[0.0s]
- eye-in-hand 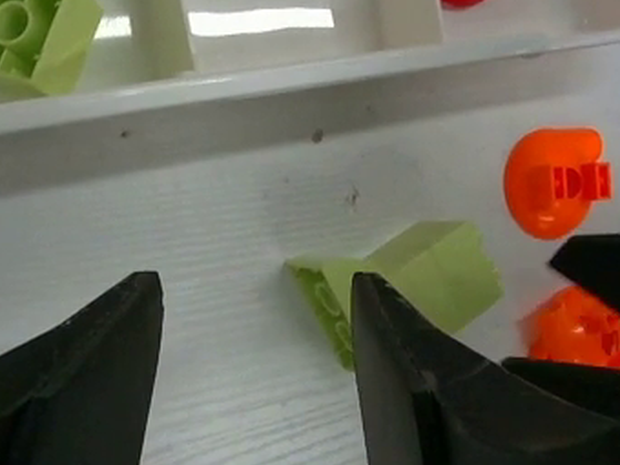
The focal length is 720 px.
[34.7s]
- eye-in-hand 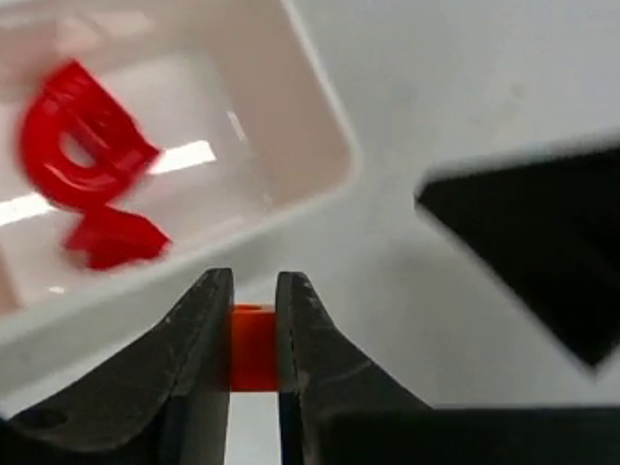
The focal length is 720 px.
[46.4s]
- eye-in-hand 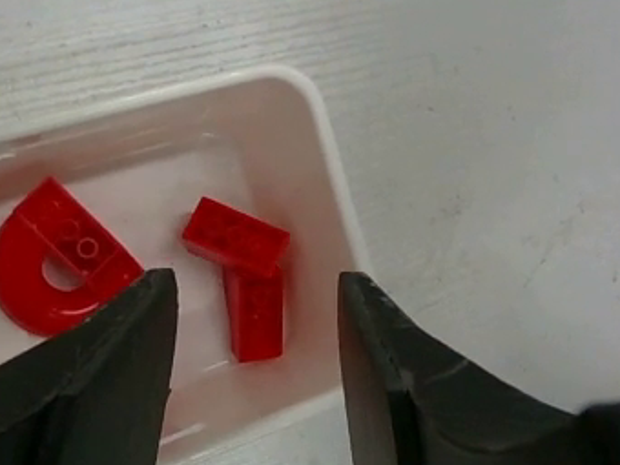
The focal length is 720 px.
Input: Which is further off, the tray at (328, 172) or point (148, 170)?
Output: It would be point (148, 170).
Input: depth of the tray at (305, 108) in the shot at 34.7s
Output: It's 257 mm away.
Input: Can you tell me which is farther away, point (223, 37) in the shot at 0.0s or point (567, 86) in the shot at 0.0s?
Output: Point (567, 86) in the shot at 0.0s lies farther out.
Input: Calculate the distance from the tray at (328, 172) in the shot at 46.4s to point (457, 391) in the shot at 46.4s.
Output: About 126 mm, straight-line.
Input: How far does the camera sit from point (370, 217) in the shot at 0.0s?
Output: Around 272 mm.
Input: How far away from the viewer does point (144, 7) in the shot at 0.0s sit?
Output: 231 mm from the camera.
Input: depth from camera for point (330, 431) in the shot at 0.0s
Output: I'd estimate 267 mm.
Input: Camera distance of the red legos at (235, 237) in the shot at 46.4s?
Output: Its depth is about 233 mm.
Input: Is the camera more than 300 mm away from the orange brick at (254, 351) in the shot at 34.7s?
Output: Nope
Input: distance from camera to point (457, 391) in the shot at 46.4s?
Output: Depth: 86 mm.
